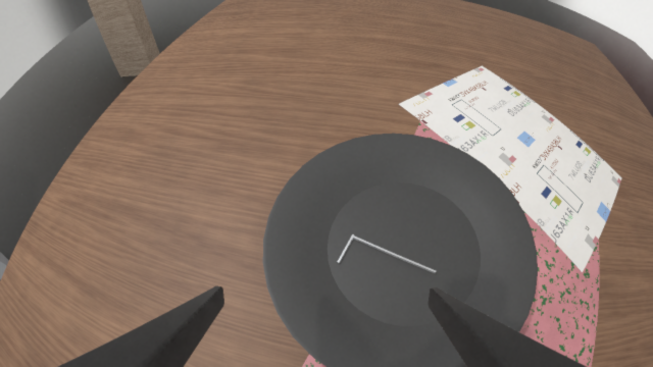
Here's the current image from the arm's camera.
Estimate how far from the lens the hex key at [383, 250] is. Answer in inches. 9.5 inches.
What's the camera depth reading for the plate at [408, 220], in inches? 10.2 inches.
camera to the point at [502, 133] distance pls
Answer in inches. 13.1 inches.
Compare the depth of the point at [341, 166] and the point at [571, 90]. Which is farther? The point at [571, 90].
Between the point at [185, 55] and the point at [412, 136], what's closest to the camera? The point at [412, 136].
